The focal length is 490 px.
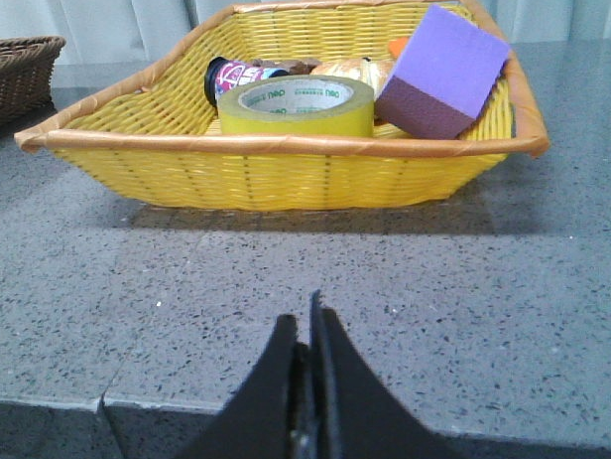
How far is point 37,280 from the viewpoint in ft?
0.894

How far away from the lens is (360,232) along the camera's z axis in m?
0.290

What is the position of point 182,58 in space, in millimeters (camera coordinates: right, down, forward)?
(-120, -166, 469)

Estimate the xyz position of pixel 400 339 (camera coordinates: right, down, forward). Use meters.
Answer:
(0.041, 0.047, 0.214)

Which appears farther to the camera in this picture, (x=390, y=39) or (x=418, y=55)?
(x=390, y=39)

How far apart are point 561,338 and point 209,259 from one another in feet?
0.583

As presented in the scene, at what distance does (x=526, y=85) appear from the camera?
292 millimetres

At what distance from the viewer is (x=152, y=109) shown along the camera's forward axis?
1.310 ft

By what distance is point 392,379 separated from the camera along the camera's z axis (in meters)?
0.197

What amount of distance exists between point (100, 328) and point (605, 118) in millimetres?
418

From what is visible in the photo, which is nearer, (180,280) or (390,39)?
(180,280)

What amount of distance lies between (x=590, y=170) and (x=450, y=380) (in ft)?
0.722

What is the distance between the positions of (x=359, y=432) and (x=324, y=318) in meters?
0.040

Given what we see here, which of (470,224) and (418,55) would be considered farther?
(418,55)

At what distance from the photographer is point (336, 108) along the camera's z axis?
312 millimetres

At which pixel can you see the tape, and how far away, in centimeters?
(297,105), 38.8 centimeters

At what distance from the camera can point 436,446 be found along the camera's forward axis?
65 mm

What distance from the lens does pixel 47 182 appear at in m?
0.388
